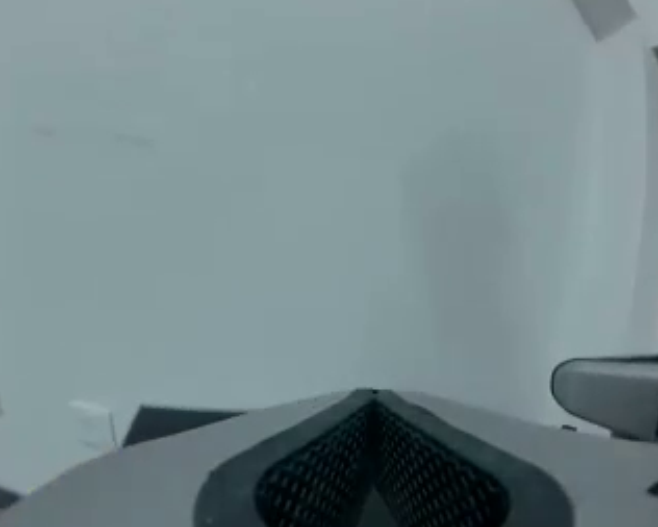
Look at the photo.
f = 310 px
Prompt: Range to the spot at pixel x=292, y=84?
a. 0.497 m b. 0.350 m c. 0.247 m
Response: a.

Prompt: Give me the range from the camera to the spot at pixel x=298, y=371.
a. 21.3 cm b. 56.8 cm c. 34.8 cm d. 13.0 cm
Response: b.

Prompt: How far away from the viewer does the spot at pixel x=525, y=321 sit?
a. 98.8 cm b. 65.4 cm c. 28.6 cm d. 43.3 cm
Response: b.

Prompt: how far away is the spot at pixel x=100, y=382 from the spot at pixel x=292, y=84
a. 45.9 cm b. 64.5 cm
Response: b.

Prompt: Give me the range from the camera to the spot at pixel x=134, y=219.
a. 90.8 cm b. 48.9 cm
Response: b.

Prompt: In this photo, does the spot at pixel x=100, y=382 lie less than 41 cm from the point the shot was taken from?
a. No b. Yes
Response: a.

